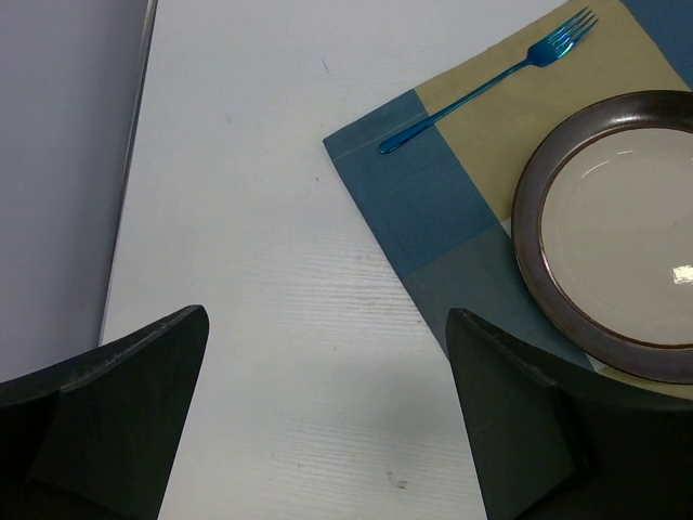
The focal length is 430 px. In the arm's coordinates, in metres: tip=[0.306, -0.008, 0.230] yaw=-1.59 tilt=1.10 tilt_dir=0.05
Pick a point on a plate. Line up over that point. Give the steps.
Plate: pixel (602, 206)
Going straight down, the gripper lands at: (369, 340)
Gap right in the image ≈ 0.189 m
Gap up in the image ≈ 0.105 m
Image right, in the arm's axes = (cos(yaw), sin(yaw)) = (cos(-1.59), sin(-1.59)) = (-0.019, -1.000)
Image up, in the arm's axes = (-sin(yaw), cos(yaw)) = (1.000, -0.019)
Move = gap right × image right + gap up × image up = 0.189 × (-0.019, -1.000) + 0.105 × (1.000, -0.019) = (0.101, -0.191) m
New position = tip + move = (0.306, -0.008) + (0.101, -0.191) = (0.407, -0.199) m
Length of the move = √(0.101² + (-0.191)²) = 0.216 m
Lined up already (within 0.02 m)? 0.216 ≥ 0.02, so no
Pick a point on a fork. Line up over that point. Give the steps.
Fork: pixel (557, 43)
Going straight down, the gripper lands at: (369, 340)
Gap right in the image ≈ 0.169 m
Gap up in the image ≈ 0.257 m
Image right, in the arm's axes = (cos(yaw), sin(yaw)) = (cos(-1.59), sin(-1.59)) = (-0.019, -1.000)
Image up, in the arm's axes = (-sin(yaw), cos(yaw)) = (1.000, -0.019)
Move = gap right × image right + gap up × image up = 0.169 × (-0.019, -1.000) + 0.257 × (1.000, -0.019) = (0.254, -0.174) m
New position = tip + move = (0.306, -0.008) + (0.254, -0.174) = (0.560, -0.182) m
Length of the move = √(0.254² + (-0.174)²) = 0.308 m
Lined up already (within 0.02 m)? 0.308 ≥ 0.02, so no
